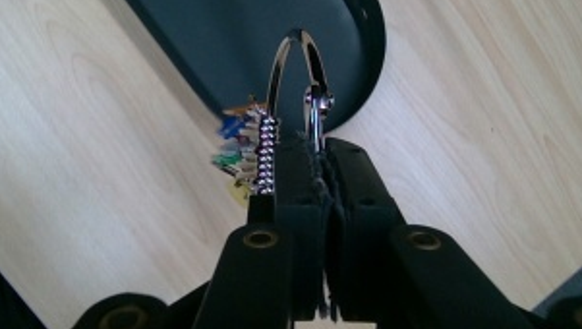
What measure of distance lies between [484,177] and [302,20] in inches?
8.19

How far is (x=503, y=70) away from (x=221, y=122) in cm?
25.1

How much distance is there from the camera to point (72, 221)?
0.315 meters

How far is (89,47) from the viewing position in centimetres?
31.1

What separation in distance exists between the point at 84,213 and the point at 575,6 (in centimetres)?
45.7

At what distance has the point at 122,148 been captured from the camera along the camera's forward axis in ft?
1.045

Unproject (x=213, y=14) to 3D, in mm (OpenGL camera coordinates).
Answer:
(-61, 118, -326)

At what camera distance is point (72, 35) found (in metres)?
0.309

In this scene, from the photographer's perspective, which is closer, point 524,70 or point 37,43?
point 37,43

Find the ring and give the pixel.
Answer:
[298,70]

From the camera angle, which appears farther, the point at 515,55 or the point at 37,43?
the point at 515,55

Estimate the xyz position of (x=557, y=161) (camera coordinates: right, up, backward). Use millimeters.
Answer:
(242, 3, -385)

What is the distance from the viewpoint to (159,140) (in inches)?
12.72

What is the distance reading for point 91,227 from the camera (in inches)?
12.51

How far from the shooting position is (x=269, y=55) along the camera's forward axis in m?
0.335

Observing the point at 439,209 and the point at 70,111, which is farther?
the point at 439,209

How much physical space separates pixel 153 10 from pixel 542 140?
351 millimetres

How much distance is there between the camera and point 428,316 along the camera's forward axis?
58 mm
